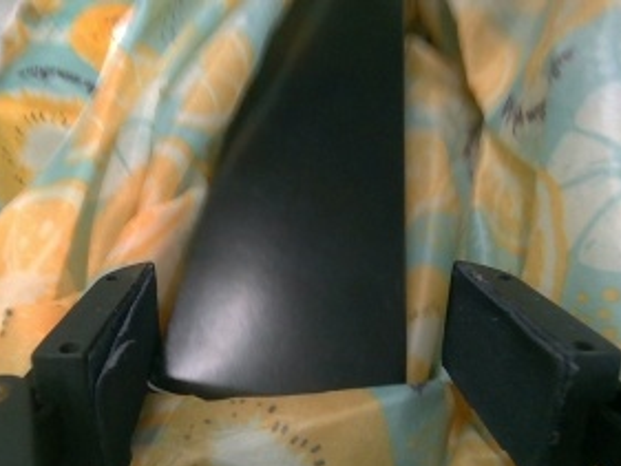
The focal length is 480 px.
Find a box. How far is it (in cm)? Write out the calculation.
Pixel: (308, 221)
Edges: (208, 198), (403, 198)
Size in the image = 403 - 208 = 195 px
Physical size ~ 4.3 cm
Depth = focal length * physical size / size in the image = 480 * 4.3 / 195 = 10.6 cm
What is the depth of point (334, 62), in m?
0.135
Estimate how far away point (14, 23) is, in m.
0.178
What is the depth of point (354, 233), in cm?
9.9
